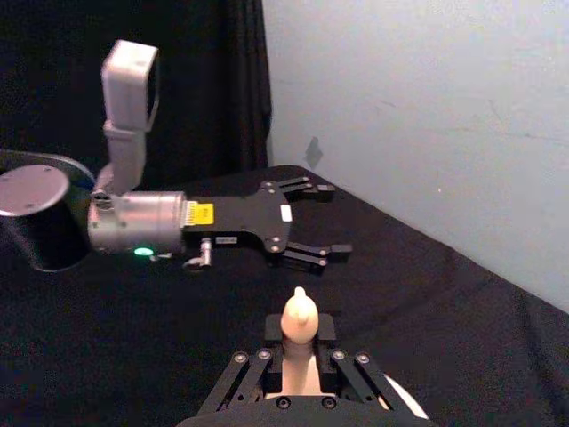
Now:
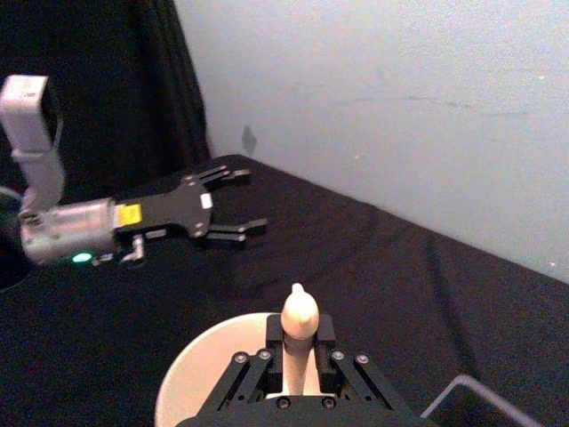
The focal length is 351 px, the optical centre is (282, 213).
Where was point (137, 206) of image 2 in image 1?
[210, 206]
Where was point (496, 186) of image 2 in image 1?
out of view
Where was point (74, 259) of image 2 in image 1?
[135, 252]
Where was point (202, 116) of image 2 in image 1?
[267, 122]
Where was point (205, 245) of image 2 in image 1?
[278, 262]
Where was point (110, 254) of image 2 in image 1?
[170, 253]
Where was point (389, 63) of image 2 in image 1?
[505, 93]
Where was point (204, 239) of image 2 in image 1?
[279, 256]
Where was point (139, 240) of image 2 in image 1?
[207, 244]
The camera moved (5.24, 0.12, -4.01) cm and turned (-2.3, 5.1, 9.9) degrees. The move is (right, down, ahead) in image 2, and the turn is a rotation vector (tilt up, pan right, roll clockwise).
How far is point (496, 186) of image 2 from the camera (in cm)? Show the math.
Same point in image 1: out of view, so can't triangulate
Depth by eye: about 40.4 cm
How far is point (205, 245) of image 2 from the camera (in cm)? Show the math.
Same point in image 1: (278, 262)
Lens distortion: small
With the camera's turn undone = (278, 262) rotated by (2.3, -5.1, -9.9) degrees = (254, 251)
Shift in x = 254 - 205 = 49 px
Pixels from centre = 254 - 282 = -28 px
Depth = (focal length * move right - pixels from centre * move ahead) / shift = (351 * 5.24 - (-28) * (-4.01)) / 49 = (1839.24 - 112.28) / 49 = 1726.96 / 49 = 35.2 cm
